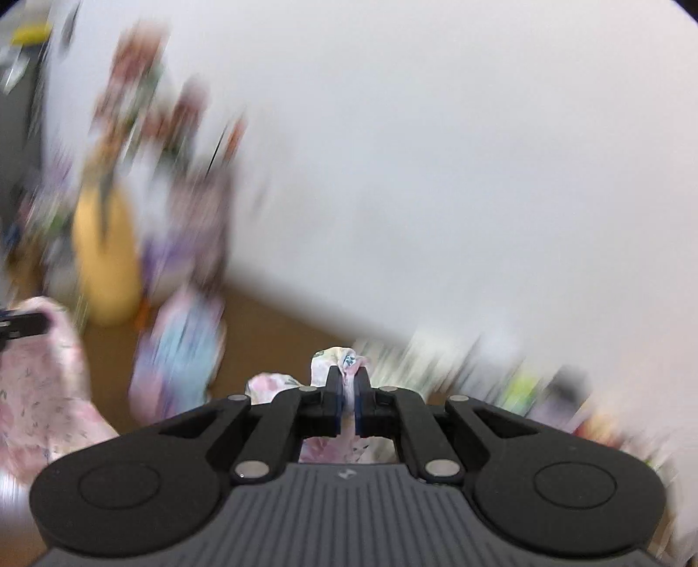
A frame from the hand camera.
I'm wondering how far the point at (205, 255) is from the point at (576, 384). [centimetres]
around 81.4 cm
Quick one: depth of the point at (205, 255) in centimetres?
around 69.8 cm
How far into the scene is the point at (535, 430), counting from the camera in centimetres?
around 6.4 cm
Which object, the point at (177, 332) or the point at (318, 266), has more distance to the camera?
the point at (318, 266)
Which is at less depth: the point at (576, 384) or the point at (618, 189)?
the point at (618, 189)
